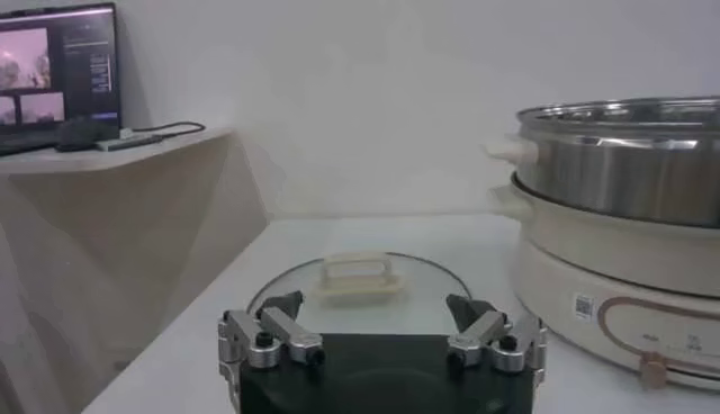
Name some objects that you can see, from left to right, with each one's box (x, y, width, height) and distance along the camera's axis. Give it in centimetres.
laptop: [0, 3, 122, 152]; 74.2 cm
glass pot lid: [248, 252, 223, 82]; 48.3 cm
white electric cooker: [486, 98, 234, 291]; 30.5 cm
stainless steel steamer pot: [515, 97, 205, 130]; 26.9 cm

